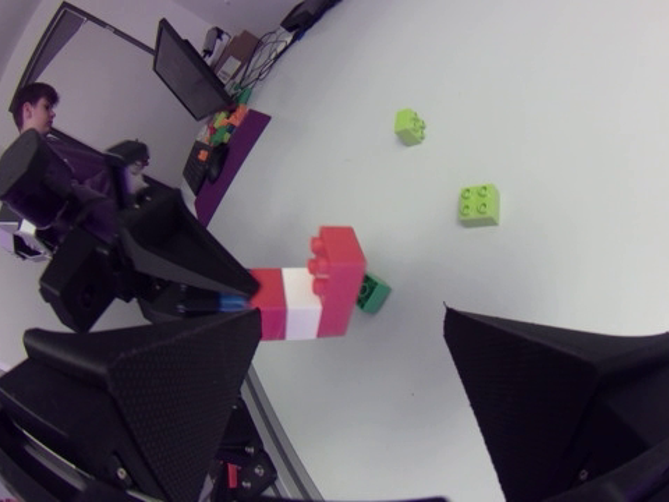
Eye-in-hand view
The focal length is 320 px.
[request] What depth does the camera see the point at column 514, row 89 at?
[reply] The depth is 0.262 m.
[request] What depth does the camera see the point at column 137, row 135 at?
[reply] The depth is 1.852 m.
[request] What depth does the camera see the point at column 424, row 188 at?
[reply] The depth is 0.316 m.
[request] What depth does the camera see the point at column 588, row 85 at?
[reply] The depth is 0.199 m.
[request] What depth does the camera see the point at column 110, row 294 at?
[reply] The depth is 0.182 m.
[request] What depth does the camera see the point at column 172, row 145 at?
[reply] The depth is 2.025 m.
